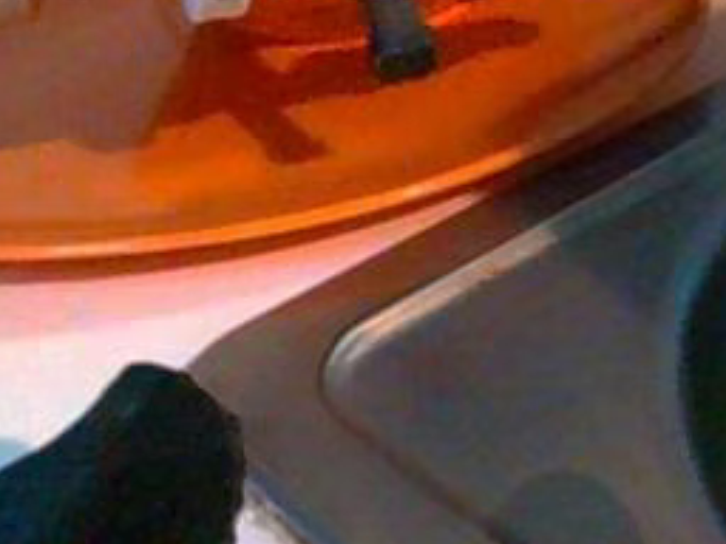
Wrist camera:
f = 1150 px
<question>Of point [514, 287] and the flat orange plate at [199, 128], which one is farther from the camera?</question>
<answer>flat orange plate at [199, 128]</answer>
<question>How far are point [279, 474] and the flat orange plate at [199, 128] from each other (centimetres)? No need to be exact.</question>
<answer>12</answer>
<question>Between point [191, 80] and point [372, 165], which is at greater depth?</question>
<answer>point [191, 80]</answer>
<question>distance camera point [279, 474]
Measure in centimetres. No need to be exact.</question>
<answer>19</answer>
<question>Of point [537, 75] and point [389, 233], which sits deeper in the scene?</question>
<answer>point [537, 75]</answer>
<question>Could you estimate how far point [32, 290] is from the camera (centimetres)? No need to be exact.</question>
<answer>26</answer>
